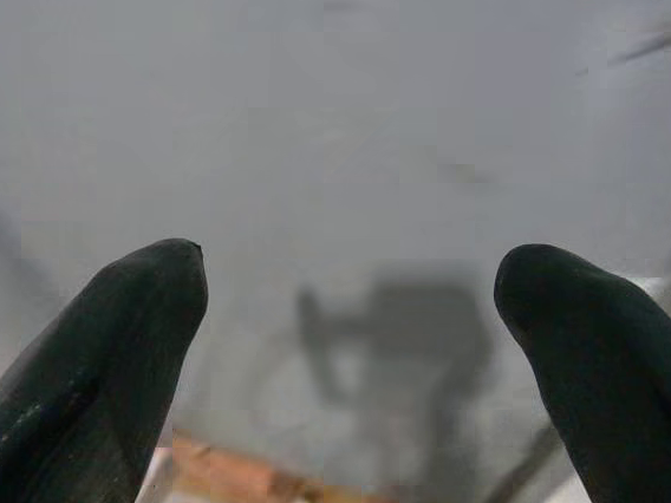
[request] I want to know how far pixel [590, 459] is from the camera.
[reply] I'd say 7.7 centimetres.
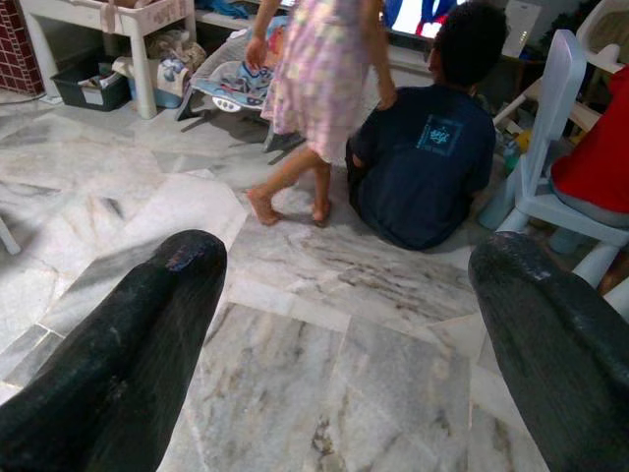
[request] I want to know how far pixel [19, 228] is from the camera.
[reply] I'd say 107.8 centimetres.
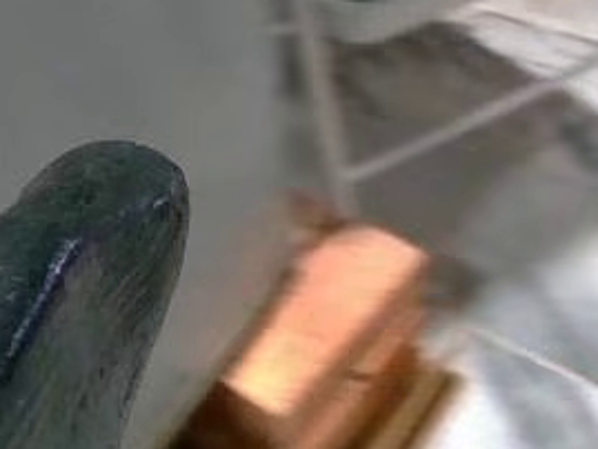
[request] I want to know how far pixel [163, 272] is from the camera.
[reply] I'd say 10.1 centimetres.
